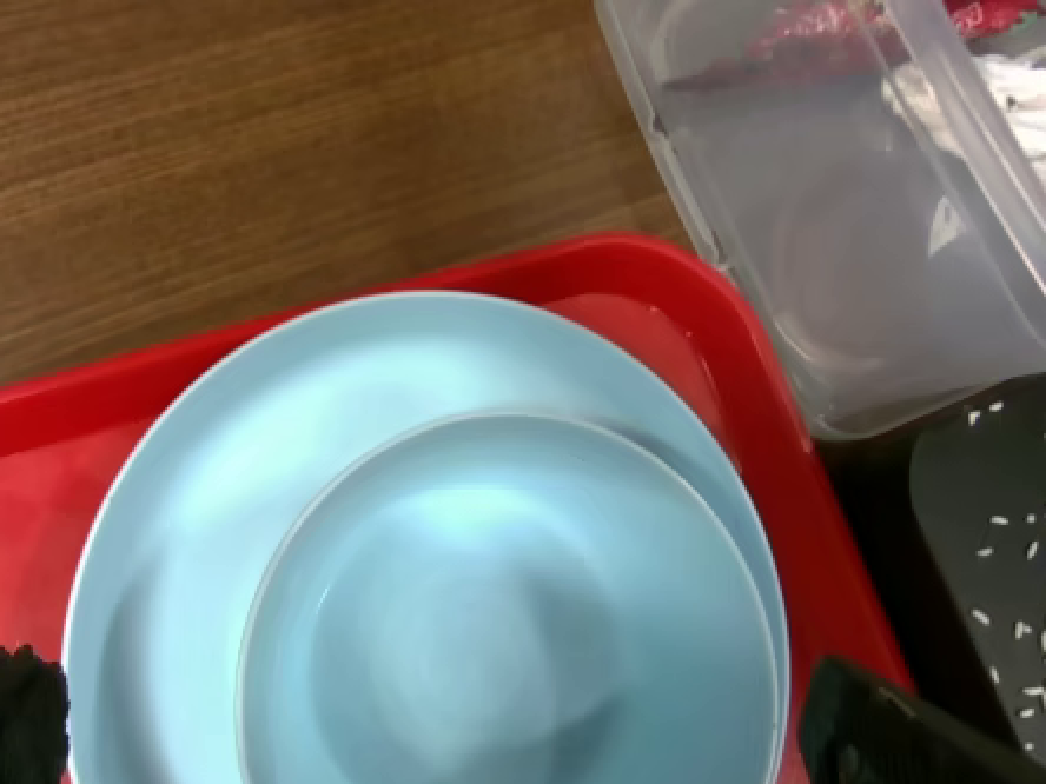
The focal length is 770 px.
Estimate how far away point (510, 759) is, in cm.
20.2
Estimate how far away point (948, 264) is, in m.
0.175
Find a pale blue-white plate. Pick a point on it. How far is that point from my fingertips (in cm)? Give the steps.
Where the fingertips would meet: at (427, 696), depth ≈ 9.5 cm
Pale blue-white plate: at (510, 695), depth ≈ 20.6 cm
Forward = object depth − fingertip depth = 20.6 − 9.5 = 11.1 cm
Right of the fingertips ≈ 2.1 cm
Down from the fingertips ≈ 3.9 cm
Straight-line distance = √(forward² + right² + down²) = √(11.1² + 2.1² + 3.9²) = 12.0 cm
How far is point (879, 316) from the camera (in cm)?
20.8
